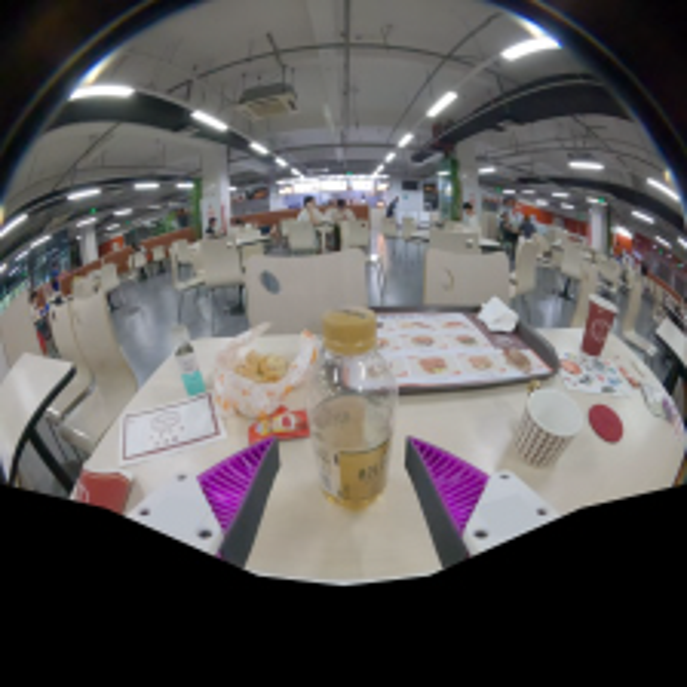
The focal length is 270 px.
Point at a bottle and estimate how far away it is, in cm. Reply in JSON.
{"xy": [354, 430], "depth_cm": 15.2}
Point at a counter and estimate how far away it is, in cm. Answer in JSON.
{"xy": [492, 415], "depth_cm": 30.8}
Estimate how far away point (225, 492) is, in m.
0.086
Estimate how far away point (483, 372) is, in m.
0.384
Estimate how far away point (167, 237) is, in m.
5.064
